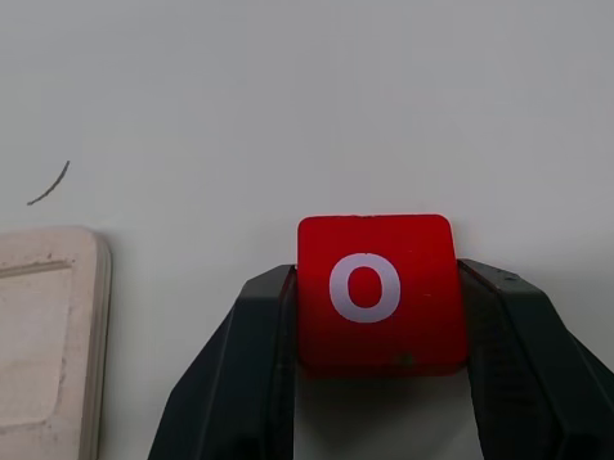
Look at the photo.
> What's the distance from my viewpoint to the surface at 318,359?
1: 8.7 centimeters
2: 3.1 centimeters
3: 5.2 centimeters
1
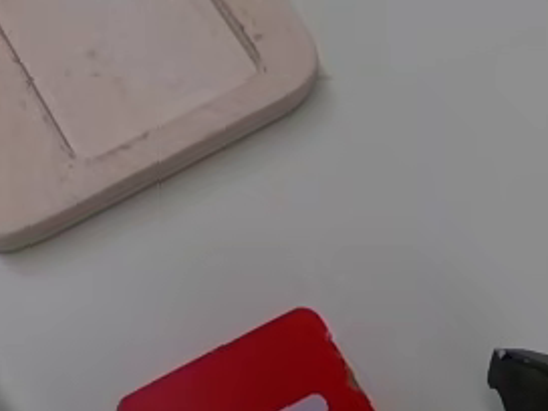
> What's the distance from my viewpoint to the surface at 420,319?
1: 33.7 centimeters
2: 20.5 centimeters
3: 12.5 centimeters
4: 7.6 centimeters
3
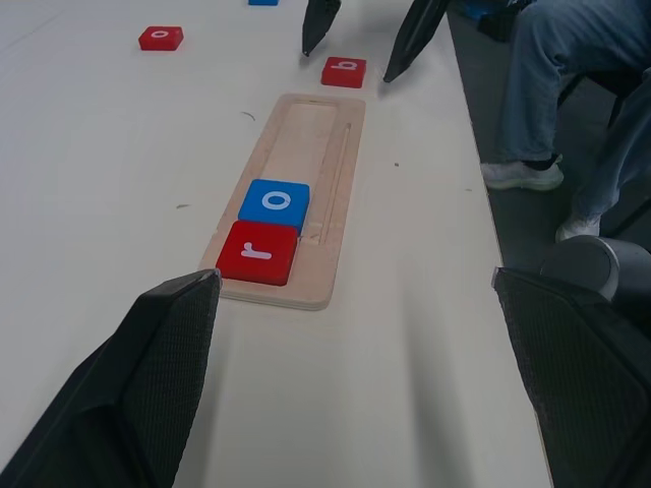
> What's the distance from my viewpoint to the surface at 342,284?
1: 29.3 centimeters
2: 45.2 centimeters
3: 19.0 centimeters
3
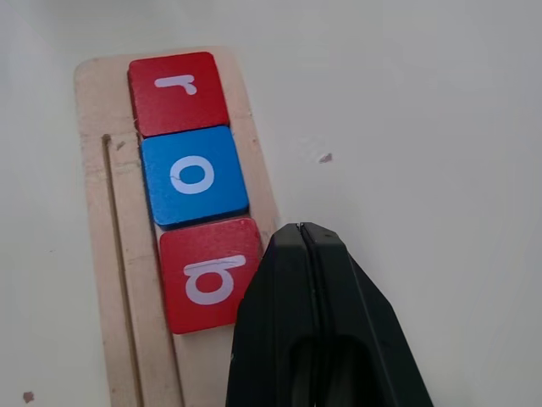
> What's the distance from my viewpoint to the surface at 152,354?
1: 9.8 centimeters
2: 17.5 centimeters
1
